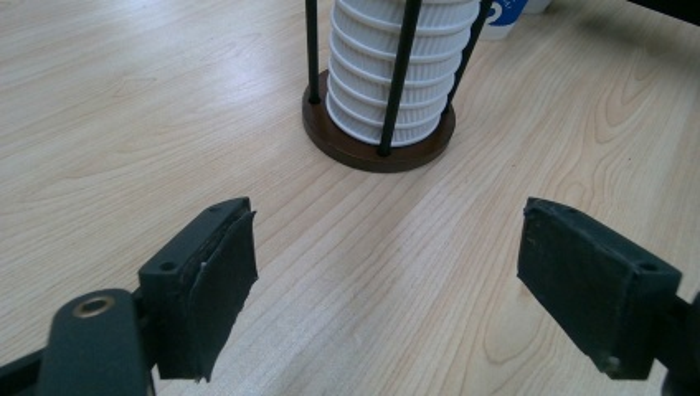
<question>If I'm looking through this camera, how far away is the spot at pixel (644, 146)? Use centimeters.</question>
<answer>26.9</answer>
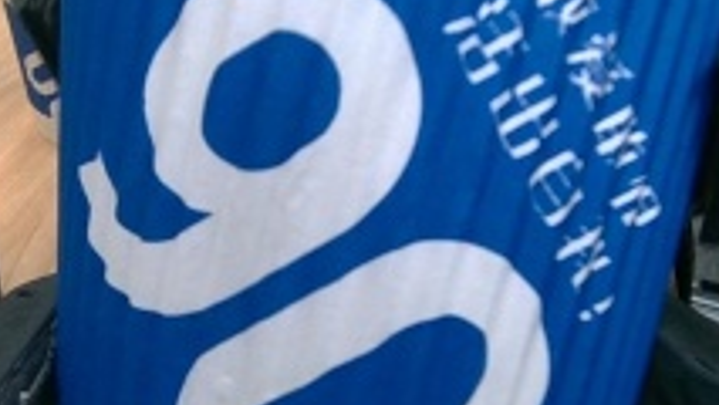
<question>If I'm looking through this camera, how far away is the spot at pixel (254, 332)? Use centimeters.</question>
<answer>5.8</answer>
